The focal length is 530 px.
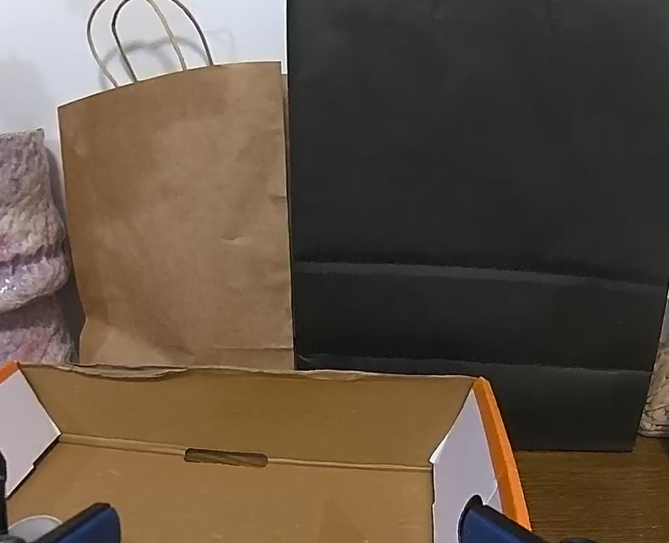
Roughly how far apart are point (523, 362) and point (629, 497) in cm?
11.8

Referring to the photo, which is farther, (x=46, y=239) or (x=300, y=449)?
(x=46, y=239)

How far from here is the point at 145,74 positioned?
0.424 meters

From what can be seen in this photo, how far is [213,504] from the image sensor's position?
11.46 inches

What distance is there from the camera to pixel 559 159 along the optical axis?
0.300 m

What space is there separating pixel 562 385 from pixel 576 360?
20mm

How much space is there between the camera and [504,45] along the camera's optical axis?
29.1 cm

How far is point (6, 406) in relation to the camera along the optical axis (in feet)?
1.011

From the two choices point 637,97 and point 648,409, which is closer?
point 637,97

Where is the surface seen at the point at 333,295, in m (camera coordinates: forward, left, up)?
(0.339, 0.001, -0.015)

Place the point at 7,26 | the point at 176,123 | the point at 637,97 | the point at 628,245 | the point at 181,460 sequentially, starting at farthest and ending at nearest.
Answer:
the point at 7,26, the point at 176,123, the point at 181,460, the point at 628,245, the point at 637,97

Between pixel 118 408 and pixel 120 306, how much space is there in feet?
0.365

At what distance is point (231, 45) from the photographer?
411 mm

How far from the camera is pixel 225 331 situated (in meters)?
0.392

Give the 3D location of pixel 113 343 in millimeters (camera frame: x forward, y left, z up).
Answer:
(428, 192, -58)

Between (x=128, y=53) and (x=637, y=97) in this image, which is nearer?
(x=637, y=97)

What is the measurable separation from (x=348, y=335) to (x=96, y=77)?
12.98 inches

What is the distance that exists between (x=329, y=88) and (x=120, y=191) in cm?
19.3

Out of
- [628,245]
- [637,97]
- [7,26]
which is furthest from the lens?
[7,26]

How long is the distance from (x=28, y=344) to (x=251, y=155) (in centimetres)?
25.3

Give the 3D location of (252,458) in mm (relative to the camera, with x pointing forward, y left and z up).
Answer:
(333, 54, -124)

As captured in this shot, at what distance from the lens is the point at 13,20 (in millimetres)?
416

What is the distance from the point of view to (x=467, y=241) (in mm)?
322
